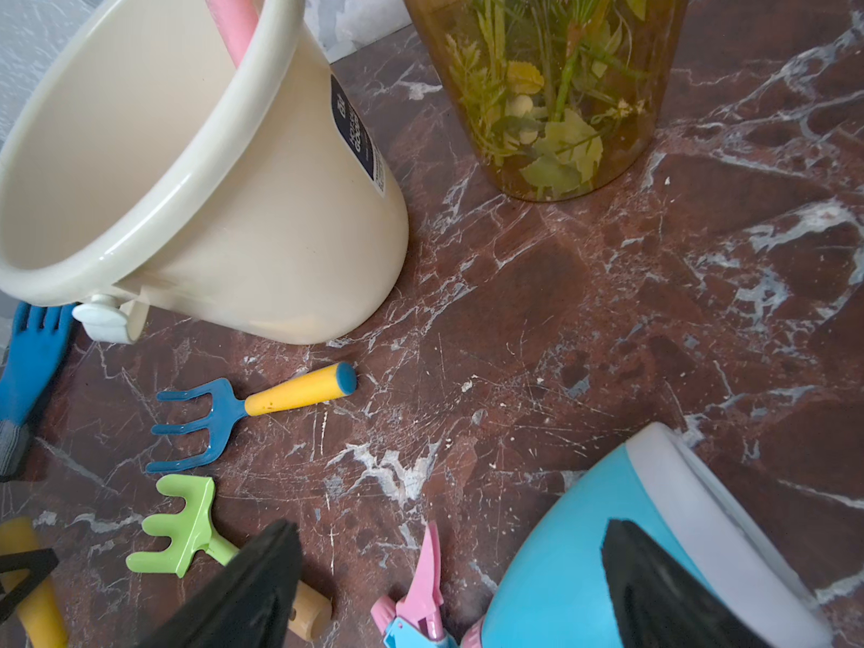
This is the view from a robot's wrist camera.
Query: Could you estimate how far the dark label at (348, 122) is from the camera? A rough figure will do.
Result: About 215 mm.
Query: The dark label at (348, 122) right of the gripper? Reply YES or NO.
Result: NO.
